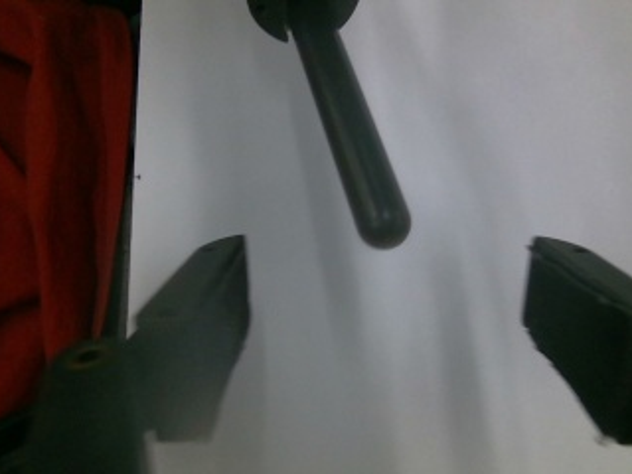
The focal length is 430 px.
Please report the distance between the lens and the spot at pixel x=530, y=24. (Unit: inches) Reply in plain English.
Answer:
The range from the camera to the spot at pixel x=530, y=24 is 6.3 in.
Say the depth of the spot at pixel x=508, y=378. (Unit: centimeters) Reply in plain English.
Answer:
From where the picture was taken, the spot at pixel x=508, y=378 is about 14.4 cm away.
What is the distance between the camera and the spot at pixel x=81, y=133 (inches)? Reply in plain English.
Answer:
Seen from the camera, the spot at pixel x=81, y=133 lies at a depth of 9.6 in.
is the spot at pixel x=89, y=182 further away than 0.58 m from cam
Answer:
nope
